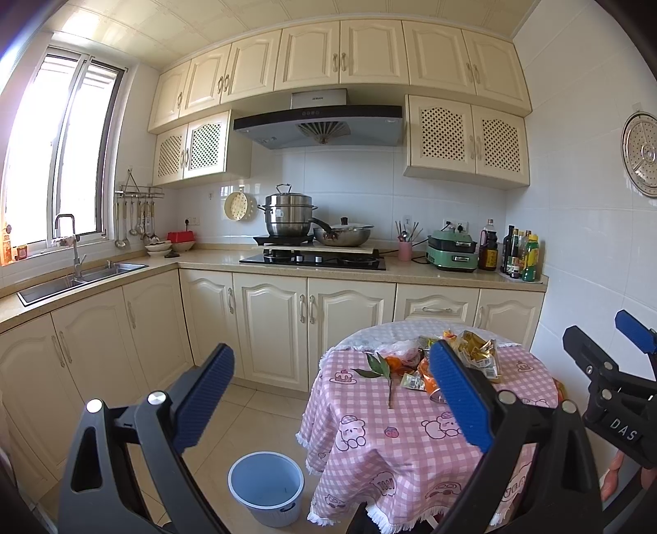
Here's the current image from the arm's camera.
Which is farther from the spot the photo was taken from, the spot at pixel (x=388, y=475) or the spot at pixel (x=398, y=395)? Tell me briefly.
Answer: the spot at pixel (x=398, y=395)
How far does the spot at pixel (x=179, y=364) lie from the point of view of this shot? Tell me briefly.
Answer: Looks like 1.301 m.
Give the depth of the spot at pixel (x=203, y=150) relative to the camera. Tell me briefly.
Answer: Roughly 1.404 m.
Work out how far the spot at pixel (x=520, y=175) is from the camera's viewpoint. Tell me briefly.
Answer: It's about 1.066 m away.
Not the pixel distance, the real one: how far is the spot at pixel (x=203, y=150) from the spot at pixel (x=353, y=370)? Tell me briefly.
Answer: The distance is about 1.644 m.
